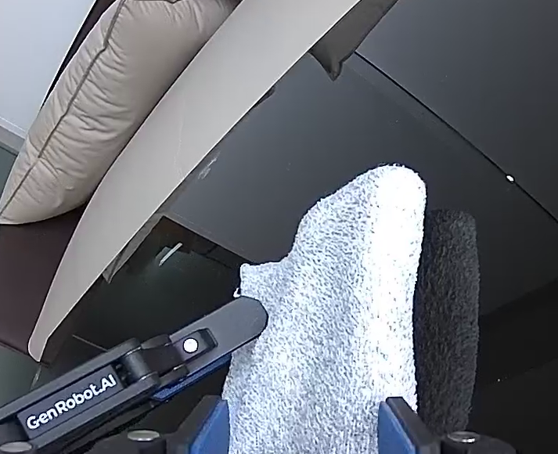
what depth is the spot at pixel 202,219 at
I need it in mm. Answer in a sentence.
Looking through the camera, the spot at pixel 202,219 is about 2285 millimetres away.

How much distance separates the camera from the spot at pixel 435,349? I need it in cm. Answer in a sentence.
Measured from the camera, the spot at pixel 435,349 is 18.2 centimetres away.

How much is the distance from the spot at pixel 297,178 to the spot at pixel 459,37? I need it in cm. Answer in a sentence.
A string stretched from the spot at pixel 297,178 to the spot at pixel 459,37 would measure 78.5 centimetres.

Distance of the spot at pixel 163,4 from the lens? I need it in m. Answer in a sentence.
In camera coordinates, the spot at pixel 163,4 has a depth of 1.195 metres.

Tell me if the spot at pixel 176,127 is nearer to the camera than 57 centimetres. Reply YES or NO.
NO

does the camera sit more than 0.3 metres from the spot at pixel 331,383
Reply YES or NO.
NO

